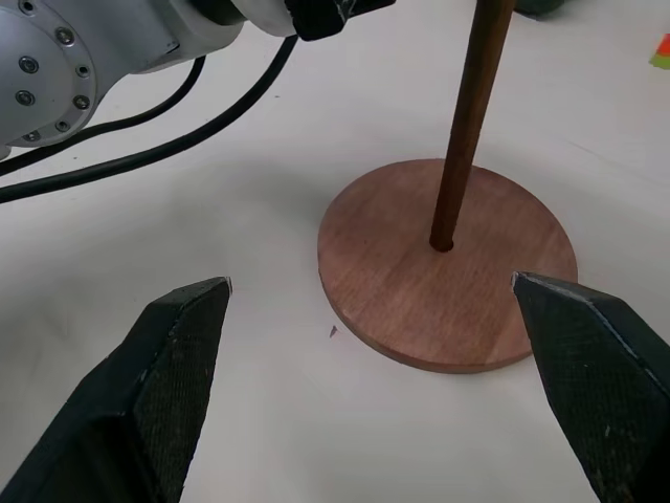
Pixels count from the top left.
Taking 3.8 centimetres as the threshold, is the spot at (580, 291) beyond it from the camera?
Yep

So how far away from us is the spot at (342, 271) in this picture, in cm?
21.9 centimetres

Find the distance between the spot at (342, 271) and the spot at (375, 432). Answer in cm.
7.9 centimetres

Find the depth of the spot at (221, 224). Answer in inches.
10.3 inches

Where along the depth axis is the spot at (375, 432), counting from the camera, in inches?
7.2 inches

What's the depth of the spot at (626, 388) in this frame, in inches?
2.5 inches

